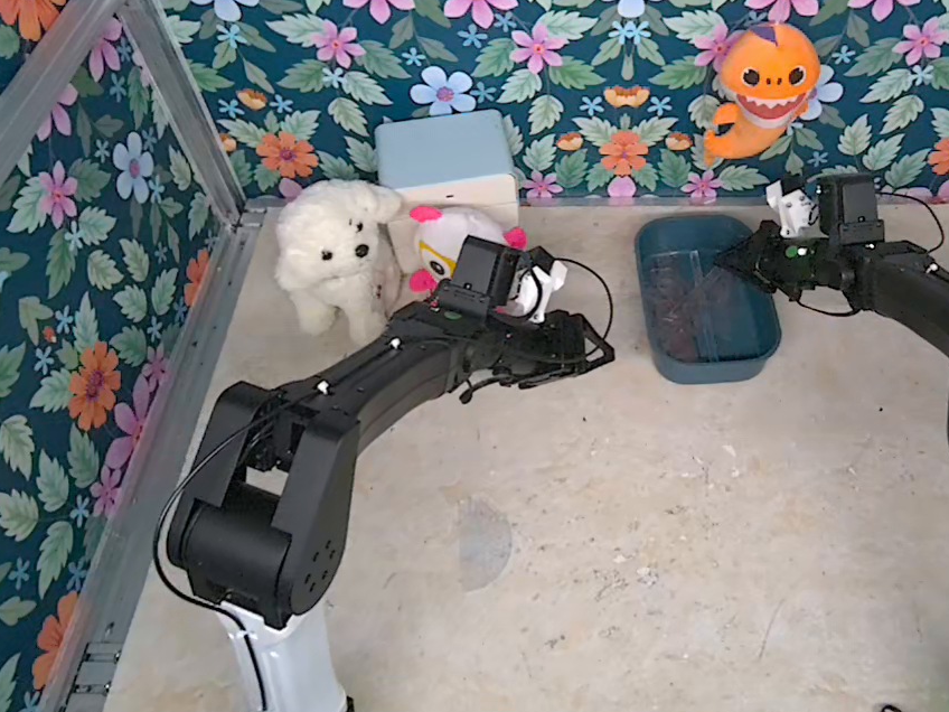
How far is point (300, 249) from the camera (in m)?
0.936
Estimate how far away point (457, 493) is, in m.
0.945
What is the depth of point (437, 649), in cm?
83.9
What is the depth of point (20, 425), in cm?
83.7
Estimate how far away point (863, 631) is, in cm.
84.7
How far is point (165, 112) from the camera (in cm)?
109.7
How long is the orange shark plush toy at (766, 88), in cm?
17.8
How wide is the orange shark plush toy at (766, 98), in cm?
10.1
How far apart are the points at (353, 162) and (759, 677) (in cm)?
86.3
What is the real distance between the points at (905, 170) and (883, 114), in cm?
11.8
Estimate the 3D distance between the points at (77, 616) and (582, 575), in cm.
55.9
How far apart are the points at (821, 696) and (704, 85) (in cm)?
74.3
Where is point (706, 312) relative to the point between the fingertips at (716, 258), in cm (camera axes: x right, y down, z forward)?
-0.6, 7.2, 4.5
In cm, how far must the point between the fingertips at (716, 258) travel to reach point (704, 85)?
24.3
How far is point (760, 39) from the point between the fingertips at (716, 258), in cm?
27.2
